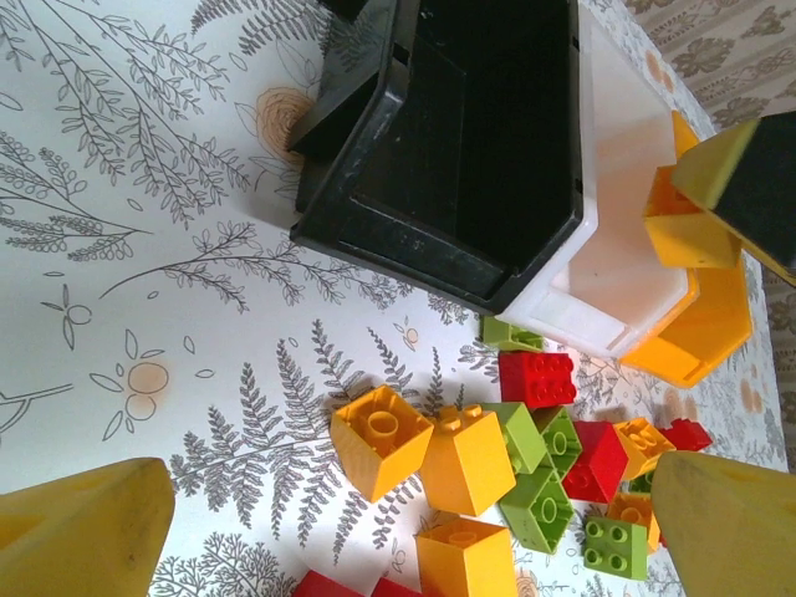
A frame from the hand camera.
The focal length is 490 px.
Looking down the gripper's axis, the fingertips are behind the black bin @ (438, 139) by 23.2 cm.
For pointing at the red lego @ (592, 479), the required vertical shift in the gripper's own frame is down.
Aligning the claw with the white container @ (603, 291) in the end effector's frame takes 13.7 cm right and 6.9 cm down.
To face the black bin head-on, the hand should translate 1.9 cm right and 3.1 cm up.
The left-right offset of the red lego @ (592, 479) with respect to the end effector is 11.2 cm right.
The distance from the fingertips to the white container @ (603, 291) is 28.0 cm.
